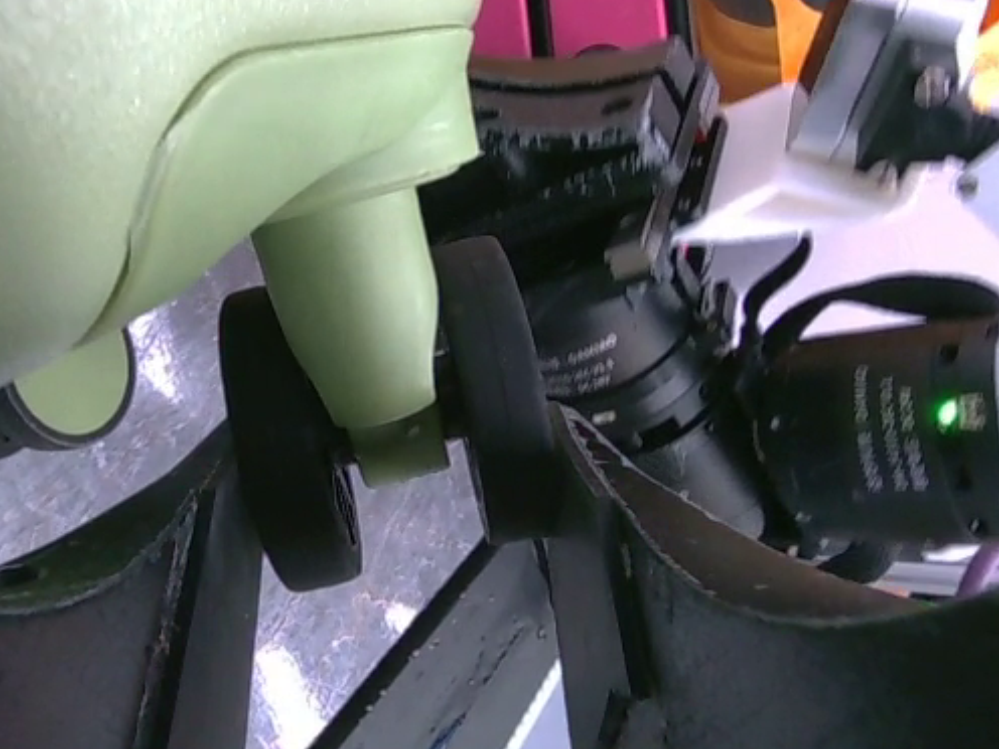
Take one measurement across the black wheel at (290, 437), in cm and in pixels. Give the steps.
Physical size ≈ 1.7 cm
Opposite edges: (234, 449), (336, 429)
Size in the image = √((336 - 234)² + (449 - 429)²) = 104 px
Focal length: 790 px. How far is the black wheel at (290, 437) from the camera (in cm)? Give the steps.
Distance = focal length × physical size / size in the image = 790 × 1.7 / 104 = 12.9 cm
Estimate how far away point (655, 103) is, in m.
0.172
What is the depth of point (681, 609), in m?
0.073
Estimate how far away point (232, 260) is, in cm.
35.2
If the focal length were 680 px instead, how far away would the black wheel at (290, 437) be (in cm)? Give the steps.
Distance = focal length × physical size / size in the image = 680 × 1.7 / 104 = 11.1 cm
